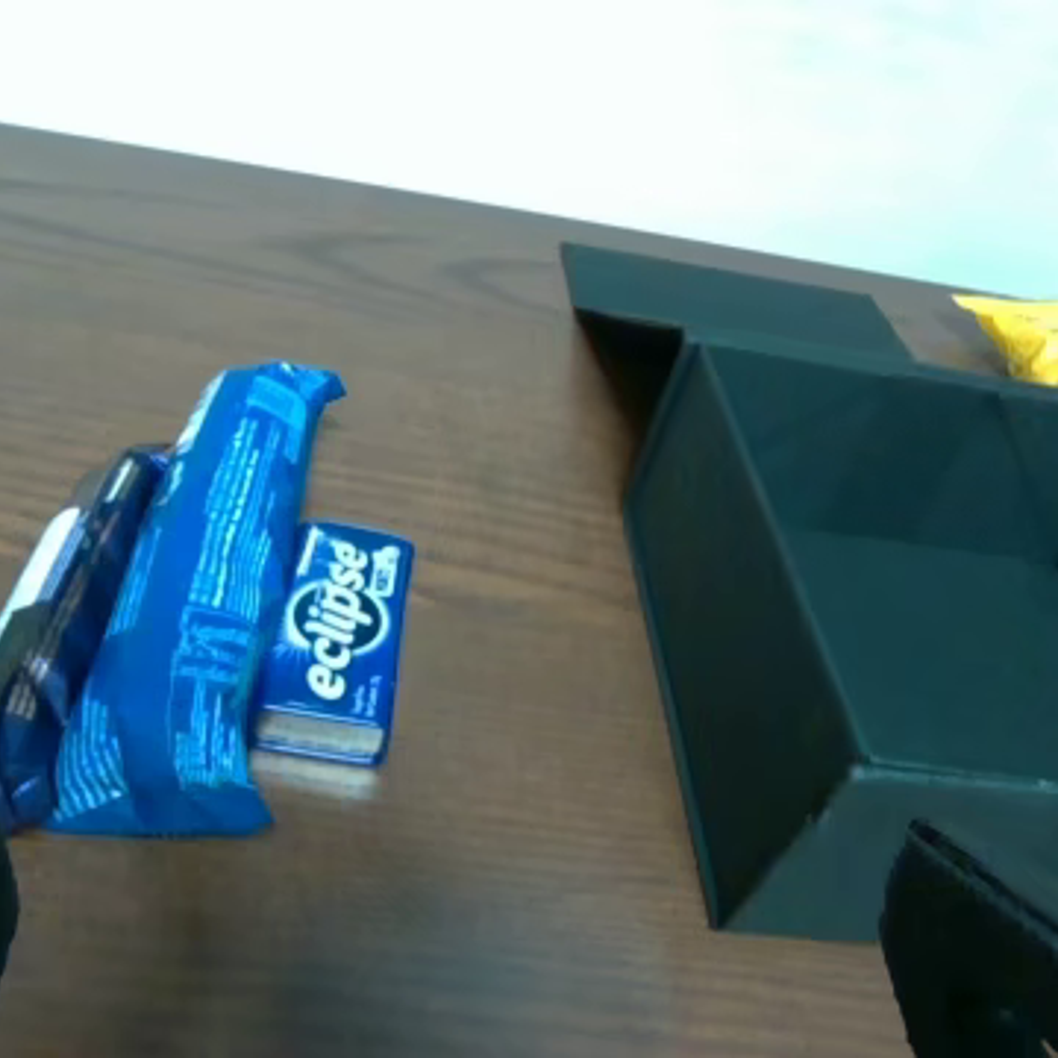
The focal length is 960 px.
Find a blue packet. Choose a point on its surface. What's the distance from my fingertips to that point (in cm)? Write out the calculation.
Where the fingertips would meet: pixel (431, 867), depth ≈ 9.5 cm
Blue packet: pixel (327, 692), depth ≈ 26.8 cm
Ahead = object depth − fingertip depth = 26.8 − 9.5 = 17.3 cm
Right of the fingertips ≈ -3.1 cm
Down from the fingertips ≈ 1.2 cm
Straight-line distance = √(ahead² + right² + down²) = √(17.3² + (-3.1)² + 1.2²) = 17.6 cm
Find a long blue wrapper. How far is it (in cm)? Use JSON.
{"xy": [151, 762], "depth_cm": 23.3}
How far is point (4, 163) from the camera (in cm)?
52.3
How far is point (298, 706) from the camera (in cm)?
26.4
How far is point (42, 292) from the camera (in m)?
0.43
